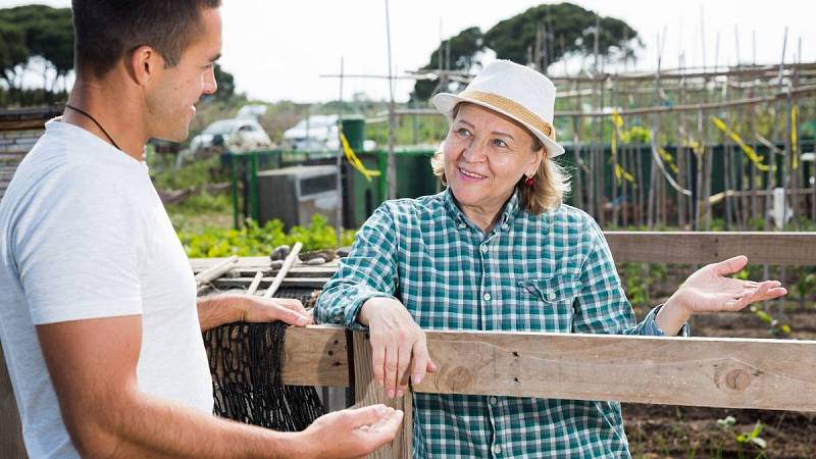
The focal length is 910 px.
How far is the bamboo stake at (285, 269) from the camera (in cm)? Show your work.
Opposite edges: (301, 242), (267, 297)
Physical size ≈ 21.0 cm
Size in pixels = √((301 - 267)² + (297 - 242)²) = 65 px
Distance from the camera = focal length · physical size / size in pixels = 910 · 21.0 / 65 = 294.0 cm
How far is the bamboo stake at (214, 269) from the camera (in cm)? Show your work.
Opposite edges: (195, 282), (238, 259)
Physical size ≈ 16.0 cm
Size in pixels = √((238 - 195)² + (282 - 259)²) = 49 px
Distance from the camera = focal length · physical size / size in pixels = 910 · 16.0 / 49 = 297.1 cm
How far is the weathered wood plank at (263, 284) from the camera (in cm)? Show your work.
Opposite edges: (213, 282), (326, 283)
Physical size ≈ 36.7 cm
Size in pixels = √((326 - 213)² + (283 - 282)²) = 113 px
Distance from the camera = focal length · physical size / size in pixels = 910 · 36.7 / 113 = 295.5 cm
